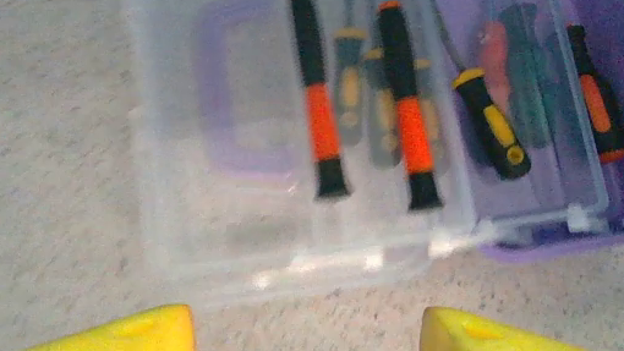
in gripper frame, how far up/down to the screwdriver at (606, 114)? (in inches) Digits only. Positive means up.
-1.7
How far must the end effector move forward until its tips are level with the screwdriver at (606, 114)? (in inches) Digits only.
8.8
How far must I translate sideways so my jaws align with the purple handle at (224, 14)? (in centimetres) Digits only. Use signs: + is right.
-5.9
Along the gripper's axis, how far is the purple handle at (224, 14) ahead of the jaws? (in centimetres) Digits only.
27.3
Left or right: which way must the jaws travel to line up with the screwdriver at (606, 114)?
right
